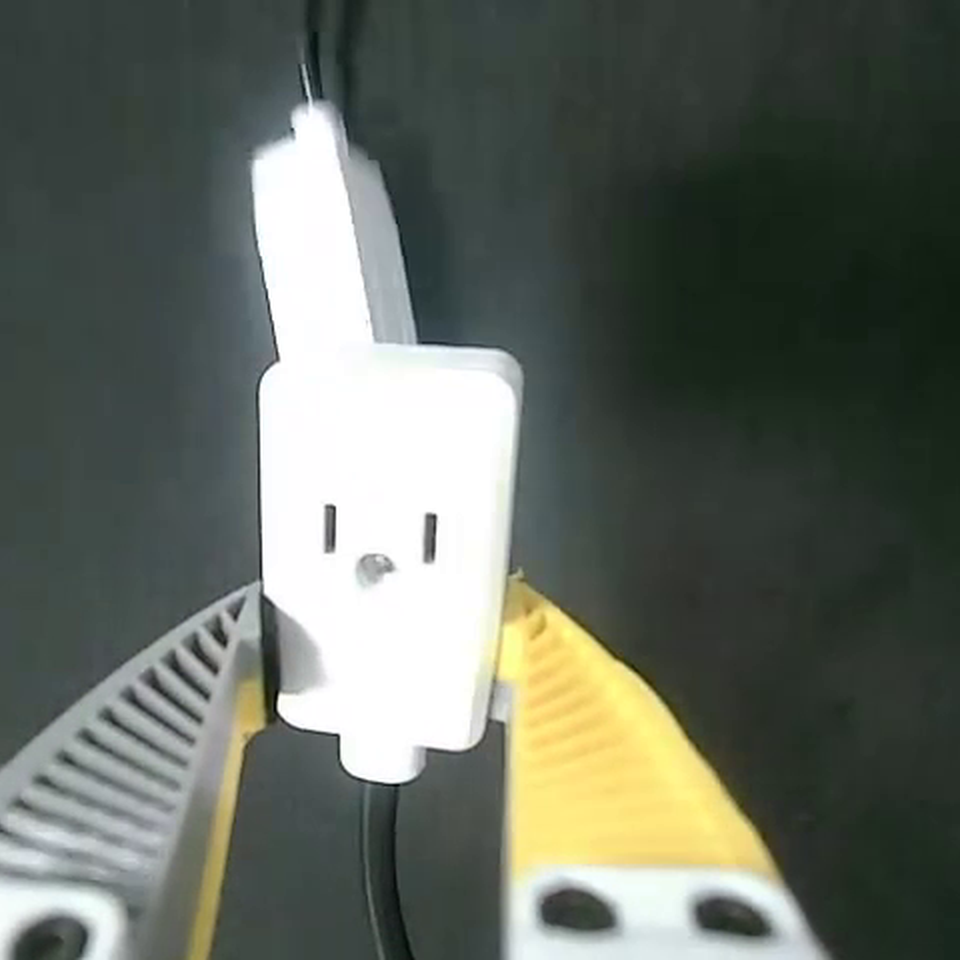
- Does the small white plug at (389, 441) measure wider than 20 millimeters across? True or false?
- True
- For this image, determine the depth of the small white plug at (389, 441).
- ~11.1 centimeters
